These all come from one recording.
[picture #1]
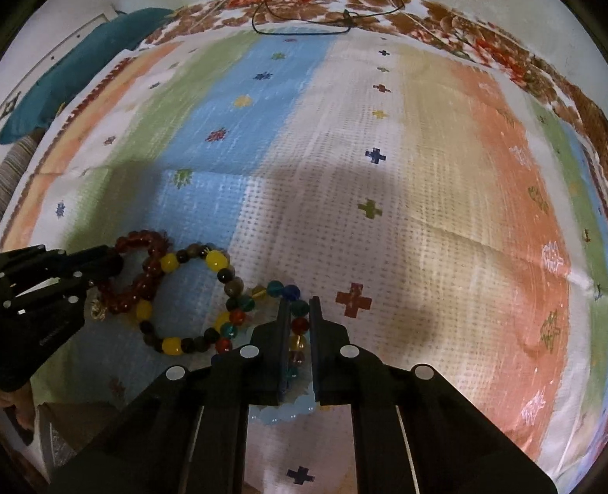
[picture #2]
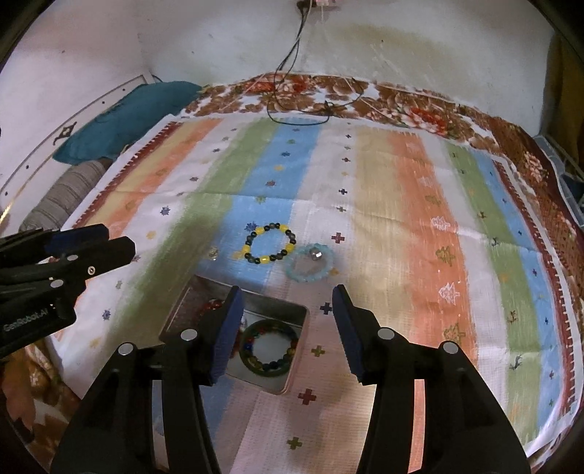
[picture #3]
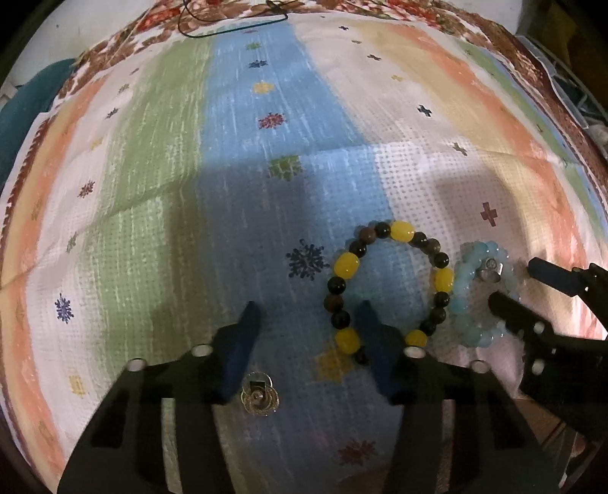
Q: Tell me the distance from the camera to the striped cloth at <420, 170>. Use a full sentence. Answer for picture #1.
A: As far as I can tell, the striped cloth at <420, 170> is 0.167 m from the camera.
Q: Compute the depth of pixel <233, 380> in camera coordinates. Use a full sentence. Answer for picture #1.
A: From where the picture was taken, pixel <233, 380> is about 0.063 m away.
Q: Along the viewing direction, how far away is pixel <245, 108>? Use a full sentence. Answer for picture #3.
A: The camera depth at pixel <245, 108> is 0.166 m.
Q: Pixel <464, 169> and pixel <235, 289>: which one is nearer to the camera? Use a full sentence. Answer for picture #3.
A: Between pixel <464, 169> and pixel <235, 289>, the one closer to the camera is pixel <235, 289>.
